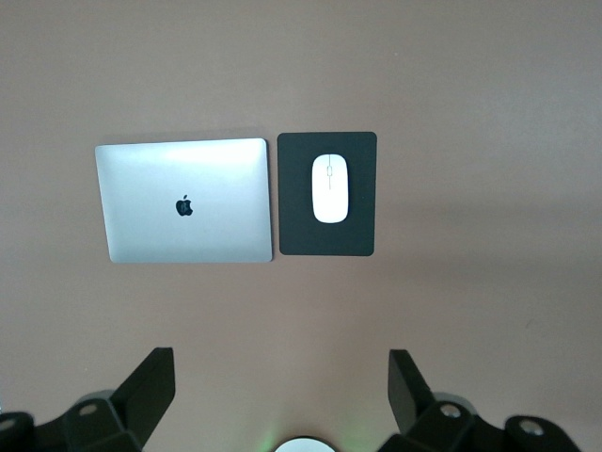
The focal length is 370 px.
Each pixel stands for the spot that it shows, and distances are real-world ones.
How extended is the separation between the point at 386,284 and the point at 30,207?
665 millimetres

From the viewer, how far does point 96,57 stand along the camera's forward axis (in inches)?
23.85

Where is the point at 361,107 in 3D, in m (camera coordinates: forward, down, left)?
(0.585, -0.196, -0.093)

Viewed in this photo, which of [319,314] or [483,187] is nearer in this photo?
[483,187]

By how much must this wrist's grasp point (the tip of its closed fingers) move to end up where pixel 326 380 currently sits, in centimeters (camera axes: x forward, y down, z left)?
(52.2, 22.2, -5.3)

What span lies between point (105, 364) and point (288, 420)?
1.245ft

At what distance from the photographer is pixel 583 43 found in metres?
0.539

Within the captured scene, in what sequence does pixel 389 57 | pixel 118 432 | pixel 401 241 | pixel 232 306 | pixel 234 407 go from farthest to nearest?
pixel 234 407 > pixel 232 306 > pixel 401 241 > pixel 389 57 > pixel 118 432

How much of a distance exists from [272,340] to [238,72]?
0.473 m

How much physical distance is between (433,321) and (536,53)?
18.00 inches

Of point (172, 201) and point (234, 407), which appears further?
point (234, 407)

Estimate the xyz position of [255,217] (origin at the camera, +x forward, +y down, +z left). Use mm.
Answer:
(626, -21, 83)

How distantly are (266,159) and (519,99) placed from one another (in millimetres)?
408

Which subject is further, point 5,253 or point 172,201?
point 5,253

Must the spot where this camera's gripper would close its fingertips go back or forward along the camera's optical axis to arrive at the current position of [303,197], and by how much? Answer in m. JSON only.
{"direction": "forward", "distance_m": 0.456}

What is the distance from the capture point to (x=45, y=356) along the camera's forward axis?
0.730 meters

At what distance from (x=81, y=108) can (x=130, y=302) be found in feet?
1.174

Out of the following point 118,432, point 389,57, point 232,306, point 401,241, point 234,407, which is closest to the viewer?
point 118,432

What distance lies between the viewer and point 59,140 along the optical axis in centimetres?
63.9

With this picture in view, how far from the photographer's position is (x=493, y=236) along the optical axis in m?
0.606

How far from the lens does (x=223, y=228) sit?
2.089 ft

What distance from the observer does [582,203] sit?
0.582 metres

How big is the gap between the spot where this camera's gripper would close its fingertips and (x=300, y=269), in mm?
483

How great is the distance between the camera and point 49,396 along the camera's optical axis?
74.8 cm

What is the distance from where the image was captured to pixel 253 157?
605mm

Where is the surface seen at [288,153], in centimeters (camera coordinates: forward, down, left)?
(60.9, -12.7, 2.6)

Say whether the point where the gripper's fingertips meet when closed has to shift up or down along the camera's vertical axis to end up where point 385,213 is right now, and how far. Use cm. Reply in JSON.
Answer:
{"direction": "up", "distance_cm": 9.0}
